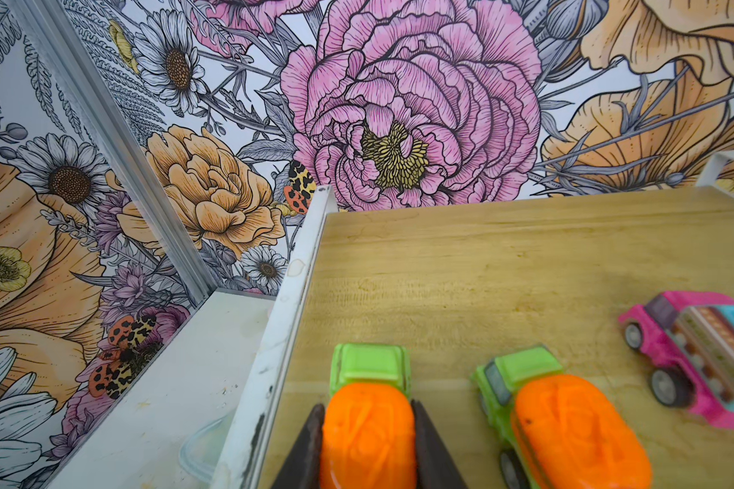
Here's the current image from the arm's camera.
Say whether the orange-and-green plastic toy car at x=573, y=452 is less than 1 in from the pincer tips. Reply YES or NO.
NO.
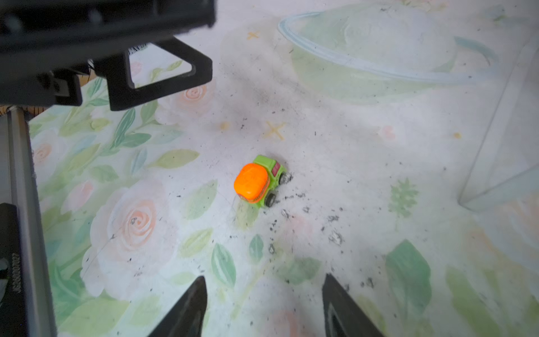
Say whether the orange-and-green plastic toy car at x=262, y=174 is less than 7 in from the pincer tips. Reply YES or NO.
YES.
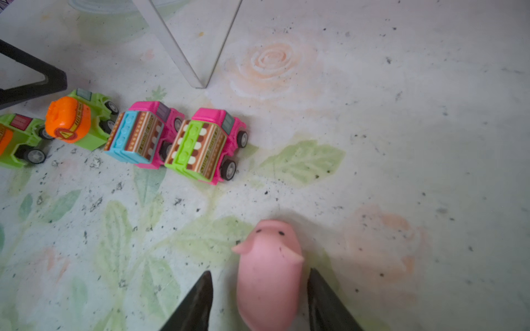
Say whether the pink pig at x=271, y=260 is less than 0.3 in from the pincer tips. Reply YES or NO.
NO.
